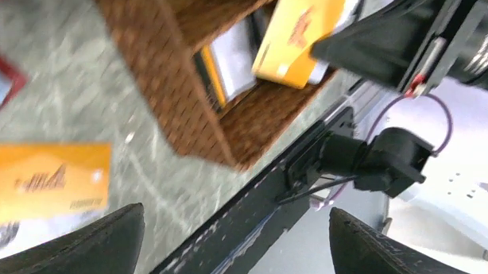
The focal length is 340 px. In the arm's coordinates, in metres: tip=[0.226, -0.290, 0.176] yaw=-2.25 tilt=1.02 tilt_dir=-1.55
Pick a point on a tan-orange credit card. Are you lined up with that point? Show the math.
Tan-orange credit card: pixel (45, 180)
Going straight down, the gripper lands at: (64, 152)
Error right in the image ≈ -0.016 m
Error up in the image ≈ -0.018 m
Image right, in the arm's axes = (cos(yaw), sin(yaw)) = (cos(-2.25), sin(-2.25)) = (-0.628, -0.778)
Image up, in the arm's axes = (-sin(yaw), cos(yaw)) = (0.778, -0.628)
Move = error right × image right + error up × image up = -0.016 × (-0.628, -0.778) + (-0.018) × (0.778, -0.628) = (-0.004, 0.024) m
Goal = tip + move = (0.226, -0.290) + (-0.004, 0.024) = (0.222, -0.266) m
Length of the move = √((-0.004)² + 0.024²) = 0.024 m
Lined up (within 0.02 m)? 0.024 ≥ 0.02, so no
